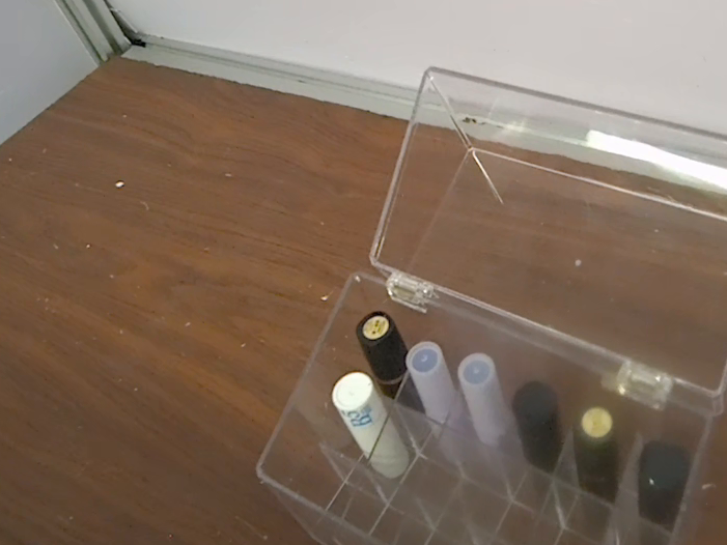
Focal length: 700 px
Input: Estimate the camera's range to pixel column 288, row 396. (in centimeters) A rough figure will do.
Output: Roughly 46 cm from the viewpoint.
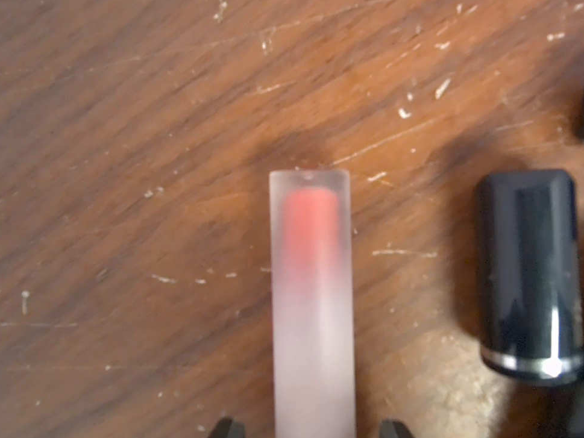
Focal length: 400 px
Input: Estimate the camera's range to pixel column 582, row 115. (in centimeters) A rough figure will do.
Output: Roughly 9 cm from the viewpoint.
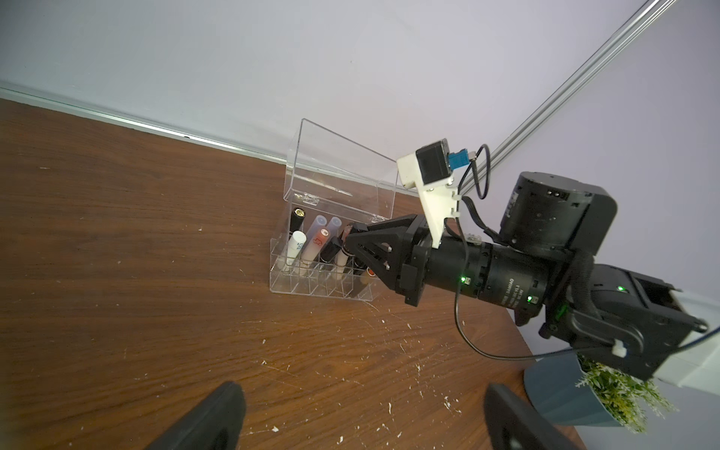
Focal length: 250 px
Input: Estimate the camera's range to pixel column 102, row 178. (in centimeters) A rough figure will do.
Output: Roughly 32 cm from the viewpoint.
